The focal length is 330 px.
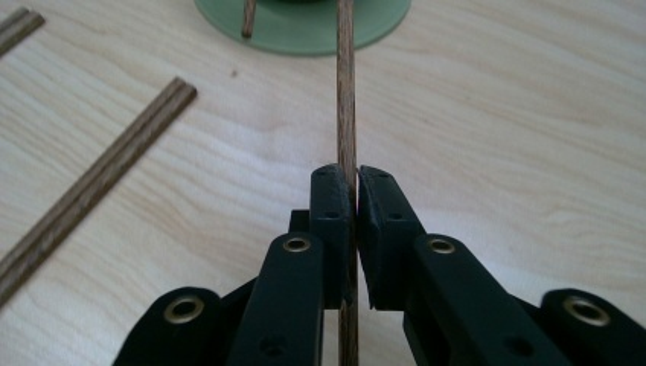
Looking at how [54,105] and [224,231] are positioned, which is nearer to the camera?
[224,231]

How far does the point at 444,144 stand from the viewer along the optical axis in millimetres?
189

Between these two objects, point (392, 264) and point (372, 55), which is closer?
point (392, 264)

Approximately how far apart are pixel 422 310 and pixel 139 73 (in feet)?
0.667

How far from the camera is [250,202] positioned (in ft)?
0.545

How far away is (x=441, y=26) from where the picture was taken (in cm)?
23.1

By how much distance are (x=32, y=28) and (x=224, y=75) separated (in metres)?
0.125

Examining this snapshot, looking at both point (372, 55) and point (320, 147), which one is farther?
point (372, 55)

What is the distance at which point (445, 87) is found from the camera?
20.7 centimetres

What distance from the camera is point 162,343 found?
52mm

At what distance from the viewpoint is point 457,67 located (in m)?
0.215

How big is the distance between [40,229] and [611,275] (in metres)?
0.272

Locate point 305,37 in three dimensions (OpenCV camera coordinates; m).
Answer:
(-0.011, -0.093, 0.213)

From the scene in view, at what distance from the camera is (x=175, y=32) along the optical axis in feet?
0.698

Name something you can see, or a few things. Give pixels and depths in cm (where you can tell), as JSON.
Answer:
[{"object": "green mat", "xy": [305, 31], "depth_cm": 21.5}, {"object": "thin wooden stick", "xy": [346, 92]}]

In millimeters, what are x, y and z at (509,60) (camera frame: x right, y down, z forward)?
(126, -82, 222)

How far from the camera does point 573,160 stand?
0.190m

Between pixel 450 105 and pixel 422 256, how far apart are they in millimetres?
156
